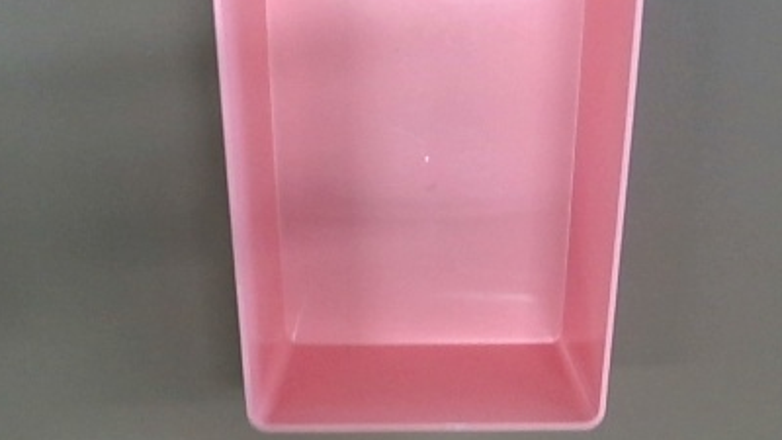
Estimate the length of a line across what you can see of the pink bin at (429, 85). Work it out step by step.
Real size: about 24.6 cm
Edge pixels: (229, 178), (624, 178)
Size in the image = 624 - 229 = 395 px
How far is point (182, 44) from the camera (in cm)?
52.3
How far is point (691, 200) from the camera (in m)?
0.564
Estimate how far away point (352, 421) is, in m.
0.519
